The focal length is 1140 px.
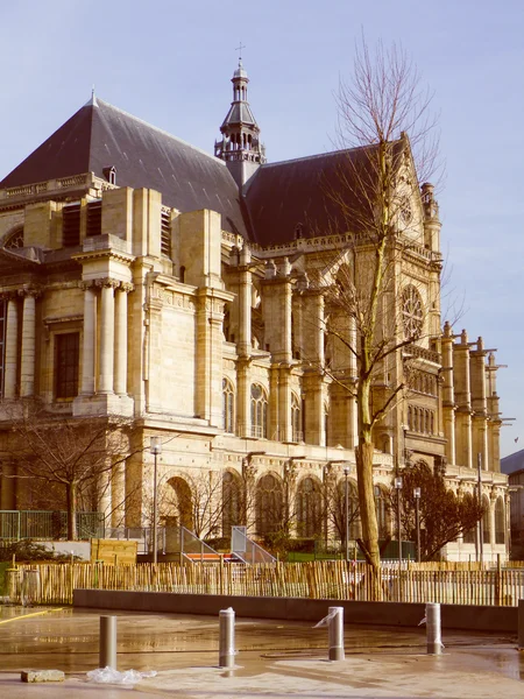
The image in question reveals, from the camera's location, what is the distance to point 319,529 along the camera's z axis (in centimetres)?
6638

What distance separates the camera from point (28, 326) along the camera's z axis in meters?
56.8

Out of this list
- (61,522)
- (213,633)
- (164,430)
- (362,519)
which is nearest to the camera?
(213,633)

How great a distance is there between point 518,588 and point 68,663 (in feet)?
40.0

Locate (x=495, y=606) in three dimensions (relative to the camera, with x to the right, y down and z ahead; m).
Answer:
(4.48, 4.92, 21.89)

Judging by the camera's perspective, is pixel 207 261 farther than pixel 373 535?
Yes

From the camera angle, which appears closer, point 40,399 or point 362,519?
point 362,519

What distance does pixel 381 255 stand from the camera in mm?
28609

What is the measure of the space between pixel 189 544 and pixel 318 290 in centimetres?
2796

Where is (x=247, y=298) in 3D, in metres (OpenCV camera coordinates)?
(-0.86, -3.01, 67.75)

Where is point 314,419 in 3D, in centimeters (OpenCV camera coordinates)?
(330, 439, 7112)

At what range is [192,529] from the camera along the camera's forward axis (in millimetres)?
54375

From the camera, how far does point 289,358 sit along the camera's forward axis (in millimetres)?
69000

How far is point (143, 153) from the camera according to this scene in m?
71.8

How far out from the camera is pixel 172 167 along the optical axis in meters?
74.9

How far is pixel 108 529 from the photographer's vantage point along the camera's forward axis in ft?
162

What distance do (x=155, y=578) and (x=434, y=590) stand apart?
8.00m

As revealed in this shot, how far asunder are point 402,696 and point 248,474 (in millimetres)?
49068

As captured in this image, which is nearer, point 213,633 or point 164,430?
point 213,633

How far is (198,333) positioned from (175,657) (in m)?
42.7

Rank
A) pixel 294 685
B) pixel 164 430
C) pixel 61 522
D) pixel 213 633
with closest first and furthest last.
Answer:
pixel 294 685
pixel 213 633
pixel 61 522
pixel 164 430

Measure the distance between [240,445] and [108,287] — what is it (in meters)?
13.1

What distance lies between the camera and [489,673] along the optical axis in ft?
48.8
